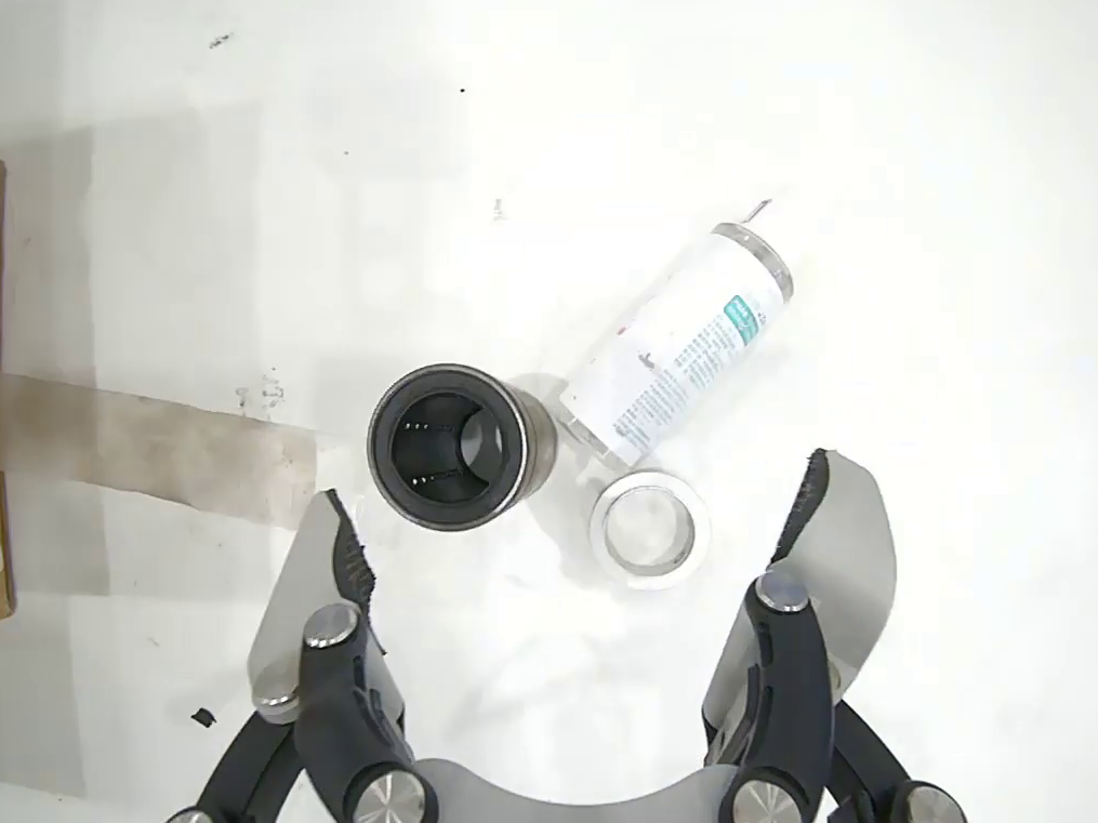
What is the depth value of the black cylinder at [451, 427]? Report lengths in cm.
The distance from the camera to the black cylinder at [451, 427] is 19.7 cm.
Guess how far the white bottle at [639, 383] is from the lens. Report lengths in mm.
The white bottle at [639, 383] lies at roughly 184 mm from the camera.
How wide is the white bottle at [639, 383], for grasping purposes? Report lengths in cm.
The physical width of the white bottle at [639, 383] comes out to 3.7 cm.
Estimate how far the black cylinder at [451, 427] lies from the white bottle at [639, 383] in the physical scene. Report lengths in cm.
Measured point to point, the white bottle at [639, 383] and the black cylinder at [451, 427] are 7.2 cm apart.
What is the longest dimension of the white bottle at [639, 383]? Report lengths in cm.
Lengthwise, the white bottle at [639, 383] comes in at around 12.1 cm.
